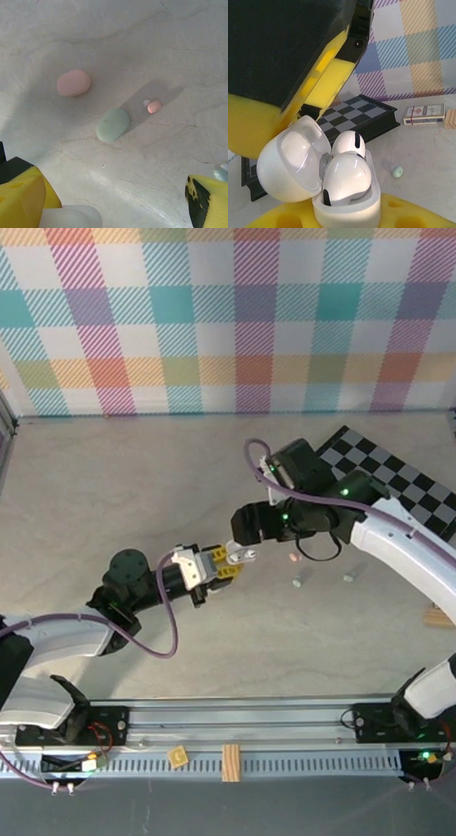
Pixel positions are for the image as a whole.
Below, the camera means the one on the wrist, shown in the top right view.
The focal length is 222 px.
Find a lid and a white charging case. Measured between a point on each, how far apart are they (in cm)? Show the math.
Lid: pixel (291, 165), depth ≈ 6.0 cm
White charging case: pixel (345, 217), depth ≈ 5.8 cm
Difference in the image plane ≈ 2.0 cm
Depth difference = 6.0 − 5.8 = 0.2 cm
Distance = √(difference in the image plane² + depth difference²) = √(2.0² + 0.2²) = 2.0 cm
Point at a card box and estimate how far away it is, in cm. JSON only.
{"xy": [424, 113], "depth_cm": 50.1}
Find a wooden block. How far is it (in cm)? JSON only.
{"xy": [453, 118], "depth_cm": 46.3}
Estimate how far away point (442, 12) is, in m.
0.570
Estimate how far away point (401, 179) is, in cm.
36.7
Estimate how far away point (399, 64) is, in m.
0.676
